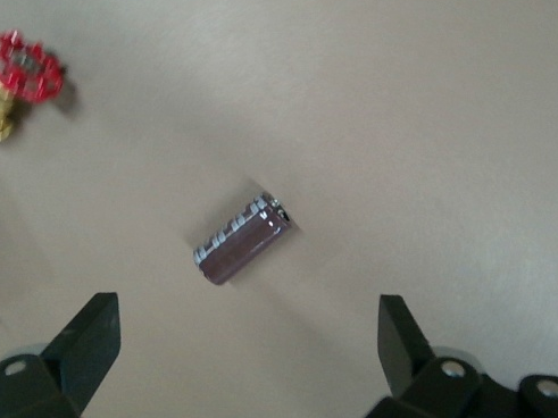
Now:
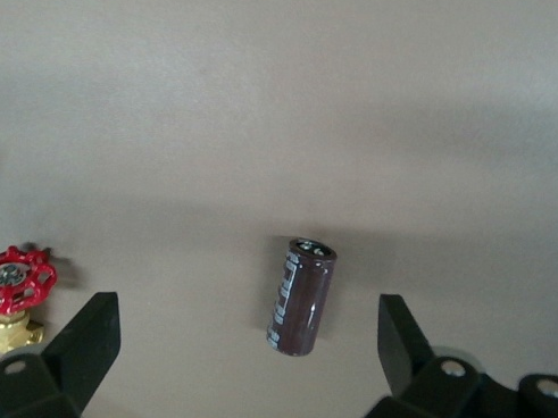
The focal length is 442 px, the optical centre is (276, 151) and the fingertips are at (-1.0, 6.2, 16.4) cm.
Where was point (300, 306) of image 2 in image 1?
[240, 243]
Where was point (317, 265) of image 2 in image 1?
[275, 220]
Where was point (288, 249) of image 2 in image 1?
[259, 194]
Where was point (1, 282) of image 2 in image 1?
[16, 62]
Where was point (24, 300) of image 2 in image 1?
[22, 89]
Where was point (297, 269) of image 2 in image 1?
[257, 214]
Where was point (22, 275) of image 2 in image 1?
[35, 69]
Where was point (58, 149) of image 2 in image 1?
out of view
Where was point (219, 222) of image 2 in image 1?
[218, 140]
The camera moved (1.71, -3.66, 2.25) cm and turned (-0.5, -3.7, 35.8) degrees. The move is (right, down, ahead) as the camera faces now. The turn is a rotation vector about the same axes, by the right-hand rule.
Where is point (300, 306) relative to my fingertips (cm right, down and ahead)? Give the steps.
Same point in image 1: (240, 243)
Lens distortion: small
Corrected for the turn = (240, 243) rotated by (0.5, 3.7, -35.8) degrees = (326, 234)
Parallax in y = 234 - 306 = -72 px
Pixels from centre = 234 - 151 = 83 px
Depth = (focal length × move down - pixels from centre × move ahead) / parallax = (442 × (-3.66) - 83 × 2.25) / (-72) = (-1617.72 - 186.75) / (-72) = -1804.47 / (-72) = 25.1 cm
Right of the camera = (x - centre x) × depth / focal length = (300 - 276) × 25.1 / 442 = 1.4 cm
Down from the camera = (y - centre y) × depth / focal length = (306 - 151) × 25.1 / 442 = 8.8 cm
From the fingertips = (right, down, depth) - fingertips = (1.4, 8.8, 25.1) - (-1.0, 6.2, 16.4) = (2.4, 2.6, 8.7) cm
Between the fingers? no
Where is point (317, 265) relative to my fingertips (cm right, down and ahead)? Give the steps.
Same point in image 1: (275, 220)
Lens distortion: small
Corrected for the turn = (275, 220) rotated by (0.5, 3.7, -35.8) degrees = (341, 195)
Parallax in y = 195 - 265 = -70 px
Pixels from centre = 195 - 151 = 44 px
Depth = (focal length × move down - pixels from centre × move ahead) / parallax = (442 × (-3.66) - 44 × 2.25) / (-70) = (-1617.72 - 99) / (-70) = -1716.72 / (-70) = 24.5 cm
Right of the camera = (x - centre x) × depth / focal length = (317 - 276) × 24.5 / 442 = 2.3 cm
Down from the camera = (y - centre y) × depth / focal length = (265 - 151) × 24.5 / 442 = 6.3 cm
From the fingertips = (right, down, depth) - fingertips = (2.3, 6.3, 24.5) - (-1.0, 6.2, 16.4) = (3.3, 0.1, 8.1) cm
Between the fingers? no
